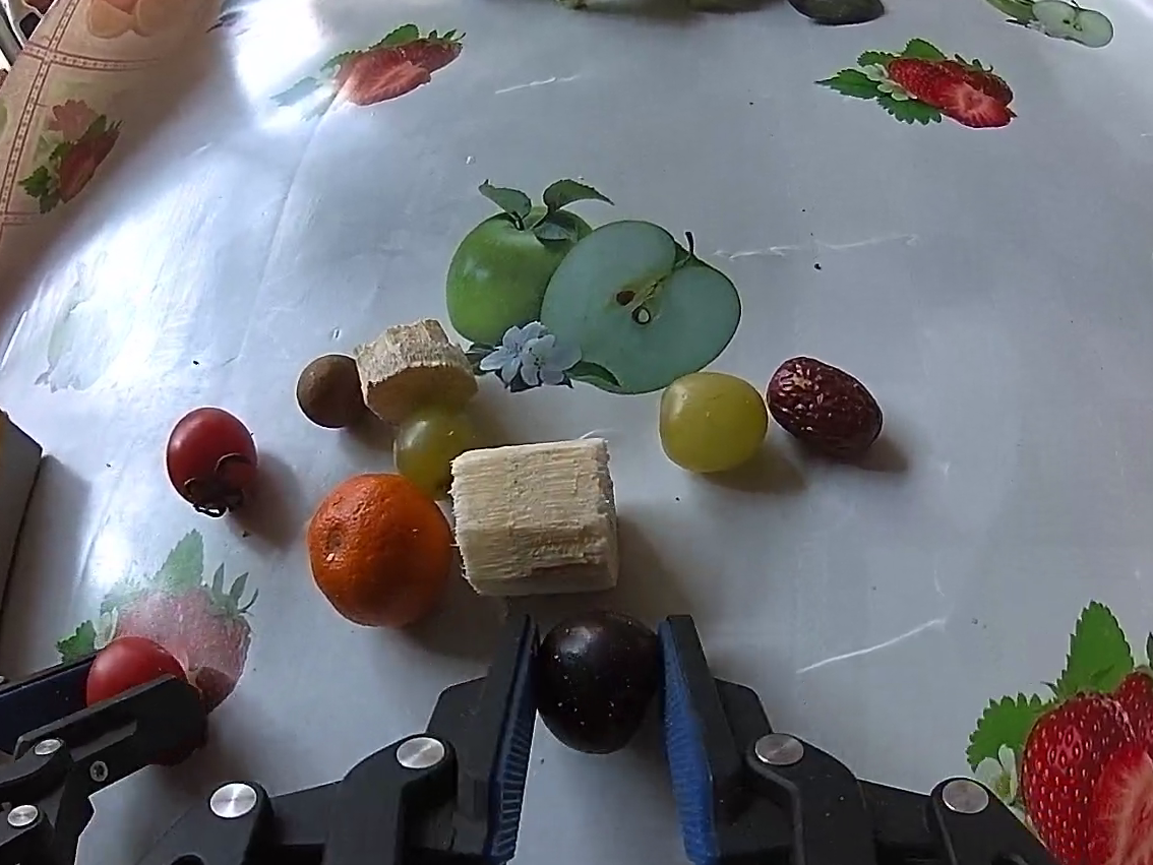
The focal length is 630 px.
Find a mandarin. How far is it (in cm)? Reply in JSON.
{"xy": [379, 551], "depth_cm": 12.9}
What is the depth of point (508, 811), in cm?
7.8
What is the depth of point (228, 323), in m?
0.208
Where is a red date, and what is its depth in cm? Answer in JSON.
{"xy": [824, 406], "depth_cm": 14.1}
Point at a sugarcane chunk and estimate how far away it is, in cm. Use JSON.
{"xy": [534, 520], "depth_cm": 12.5}
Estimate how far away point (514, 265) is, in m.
0.190
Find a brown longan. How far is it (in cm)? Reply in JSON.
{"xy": [330, 388], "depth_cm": 16.7}
